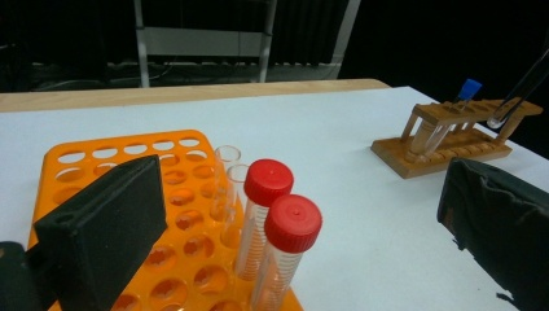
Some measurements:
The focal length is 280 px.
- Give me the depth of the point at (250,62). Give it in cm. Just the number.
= 235.1
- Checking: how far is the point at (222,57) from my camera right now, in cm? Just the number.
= 220.6
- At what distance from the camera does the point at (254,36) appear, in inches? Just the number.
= 70.1
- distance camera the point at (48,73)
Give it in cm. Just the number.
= 165.4
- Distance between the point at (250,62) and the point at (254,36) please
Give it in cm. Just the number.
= 57.6
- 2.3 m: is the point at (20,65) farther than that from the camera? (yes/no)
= no
